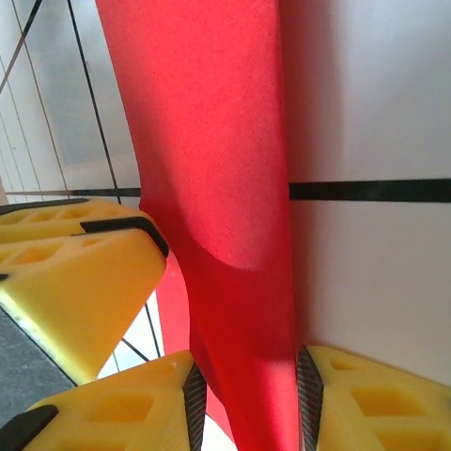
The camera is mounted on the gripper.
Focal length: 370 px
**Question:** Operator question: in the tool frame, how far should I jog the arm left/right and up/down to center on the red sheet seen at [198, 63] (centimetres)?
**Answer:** Left: 1.3 cm, then up: 6.8 cm.

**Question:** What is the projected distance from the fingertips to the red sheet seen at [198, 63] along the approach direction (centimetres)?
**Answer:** ~2.7 cm.

